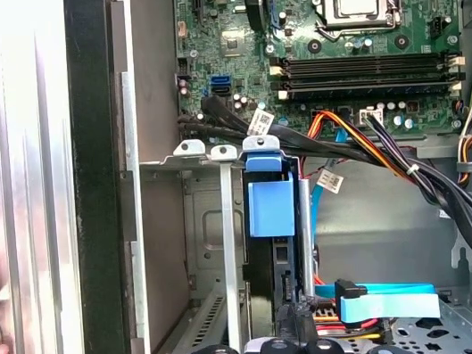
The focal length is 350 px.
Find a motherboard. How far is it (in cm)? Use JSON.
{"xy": [289, 40], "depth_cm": 30.6}
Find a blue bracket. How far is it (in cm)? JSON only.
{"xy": [386, 300], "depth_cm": 16.3}
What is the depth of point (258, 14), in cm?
25.4
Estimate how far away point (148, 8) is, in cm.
24.0
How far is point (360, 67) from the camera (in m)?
0.30
